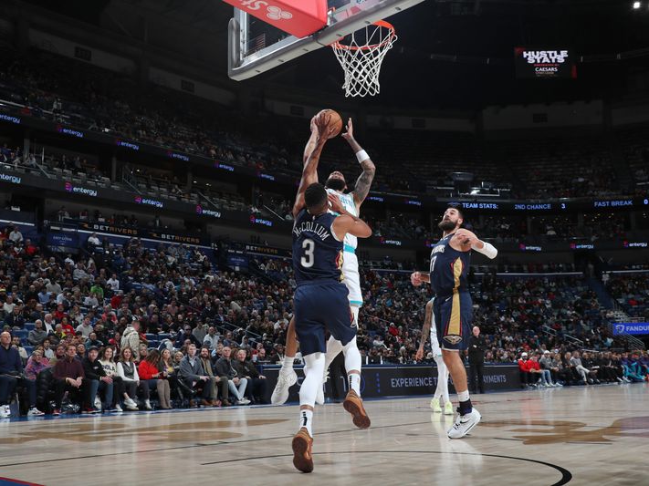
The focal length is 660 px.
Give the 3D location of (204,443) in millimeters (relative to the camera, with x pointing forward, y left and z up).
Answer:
(5936, 1072, -1801)

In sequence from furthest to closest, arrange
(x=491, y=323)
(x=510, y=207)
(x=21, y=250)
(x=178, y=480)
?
(x=510, y=207) > (x=491, y=323) > (x=21, y=250) > (x=178, y=480)

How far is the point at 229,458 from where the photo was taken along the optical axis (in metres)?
4.85

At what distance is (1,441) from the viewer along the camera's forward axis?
6.39 metres

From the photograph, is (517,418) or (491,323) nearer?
(517,418)

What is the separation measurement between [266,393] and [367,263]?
2343 centimetres

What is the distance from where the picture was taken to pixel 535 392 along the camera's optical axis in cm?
1826

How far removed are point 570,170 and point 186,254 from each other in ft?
91.6

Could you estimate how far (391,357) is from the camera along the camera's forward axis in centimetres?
2220

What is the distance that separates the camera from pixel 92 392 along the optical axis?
1250cm

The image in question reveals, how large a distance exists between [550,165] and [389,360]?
93.1ft

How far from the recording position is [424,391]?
19.1 meters

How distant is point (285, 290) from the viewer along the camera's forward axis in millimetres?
28711

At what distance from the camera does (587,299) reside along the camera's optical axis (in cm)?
3986

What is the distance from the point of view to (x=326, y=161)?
132ft

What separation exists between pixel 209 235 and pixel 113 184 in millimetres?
5453

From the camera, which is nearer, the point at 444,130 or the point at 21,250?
the point at 21,250

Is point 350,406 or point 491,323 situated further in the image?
point 491,323

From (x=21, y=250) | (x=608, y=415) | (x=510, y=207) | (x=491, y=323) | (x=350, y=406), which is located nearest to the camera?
(x=350, y=406)

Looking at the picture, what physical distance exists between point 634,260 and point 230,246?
27328mm

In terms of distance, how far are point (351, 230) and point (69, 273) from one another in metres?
19.2

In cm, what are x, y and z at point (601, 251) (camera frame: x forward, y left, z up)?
(4356, -1815, -54)

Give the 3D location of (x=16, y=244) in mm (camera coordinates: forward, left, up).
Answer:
(22902, 10657, -63)
